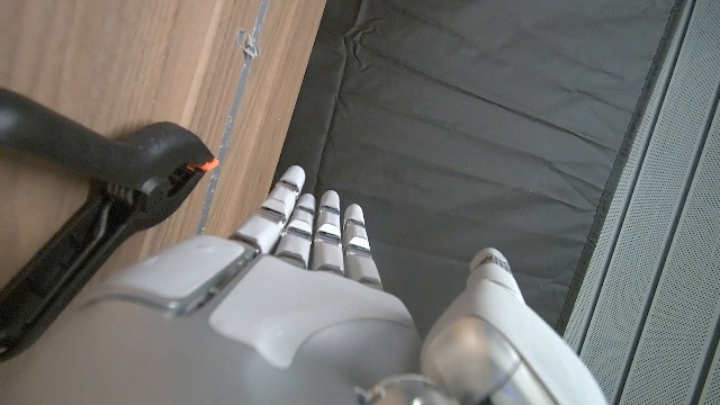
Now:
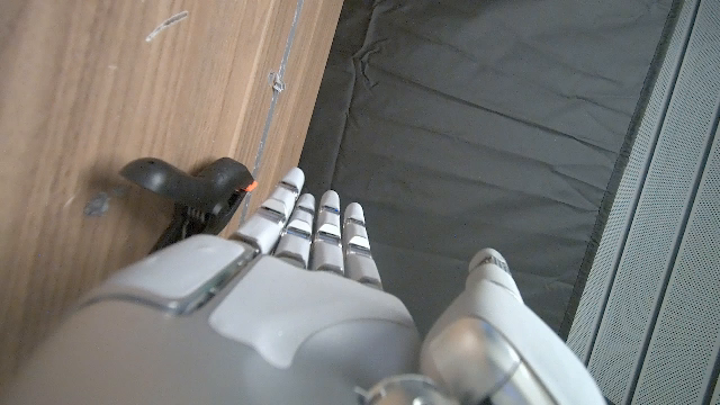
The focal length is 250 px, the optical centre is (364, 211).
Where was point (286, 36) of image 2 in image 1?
out of view
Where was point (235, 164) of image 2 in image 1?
[180, 131]
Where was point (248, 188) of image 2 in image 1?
[205, 166]
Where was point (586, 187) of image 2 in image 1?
[585, 185]
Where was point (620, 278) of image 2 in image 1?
[610, 280]
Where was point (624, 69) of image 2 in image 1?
[627, 63]
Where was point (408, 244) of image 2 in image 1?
[400, 242]
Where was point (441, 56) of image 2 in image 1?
[439, 40]
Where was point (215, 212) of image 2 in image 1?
[146, 189]
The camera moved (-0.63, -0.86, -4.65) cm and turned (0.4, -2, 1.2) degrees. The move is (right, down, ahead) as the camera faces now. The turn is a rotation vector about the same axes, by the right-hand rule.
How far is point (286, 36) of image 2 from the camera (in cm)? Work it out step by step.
Same point in image 1: out of view, so can't triangulate
Estimated depth ≈ 32.6 cm
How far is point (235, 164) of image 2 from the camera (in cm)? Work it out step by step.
Same point in image 1: (180, 131)
Lens distortion: small
Corrected for the turn = (180, 131) rotated by (-0.4, 2, -1.2) degrees = (192, 139)
Disparity in x = 192 − 235 = -43 px
Pixels from centre = 192 − 364 = -172 px
Depth = (focal length × move right − pixels from centre × move ahead) / disparity = (250 × (-0.63) − (-172) × (-4.65)) / (-43) = (-157.5 − 799.8) / (-43) = -957.3 / (-43) = 22.3 cm
